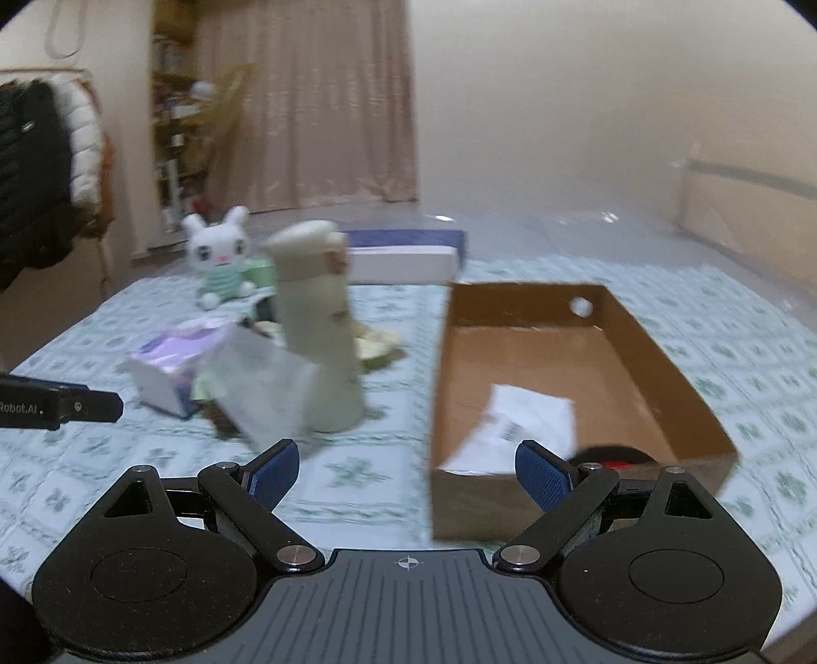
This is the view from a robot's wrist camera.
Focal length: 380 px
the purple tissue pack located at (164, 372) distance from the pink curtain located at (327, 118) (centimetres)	212
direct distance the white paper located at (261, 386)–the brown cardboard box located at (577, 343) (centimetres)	38
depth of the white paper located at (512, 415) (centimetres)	32
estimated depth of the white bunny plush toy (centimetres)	63
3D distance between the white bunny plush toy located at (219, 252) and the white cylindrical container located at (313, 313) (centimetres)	46
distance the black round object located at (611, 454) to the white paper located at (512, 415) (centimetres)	9
